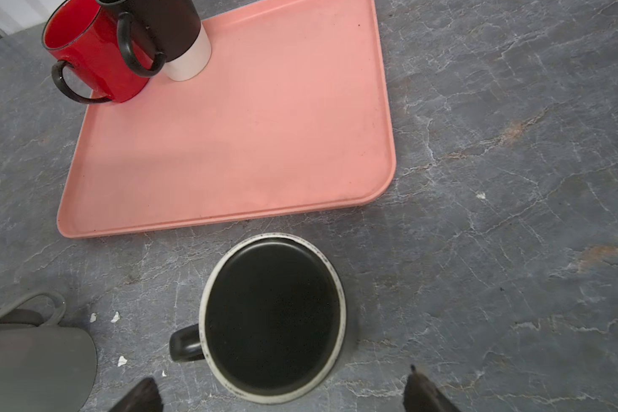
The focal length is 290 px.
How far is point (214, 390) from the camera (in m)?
0.238
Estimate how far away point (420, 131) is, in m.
0.253
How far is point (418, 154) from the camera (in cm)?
24.7
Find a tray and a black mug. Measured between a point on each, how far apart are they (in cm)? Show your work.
Tray: at (265, 138), depth ≈ 29.8 cm
Black mug: at (156, 13), depth ≈ 28.8 cm
Offset in the image plane ≈ 16.0 cm
Depth offset = 29.8 - 28.8 = 1.0 cm
Distance = √(offset in the image plane² + depth offset²) = √(16.0² + 1.0²) = 16.0 cm
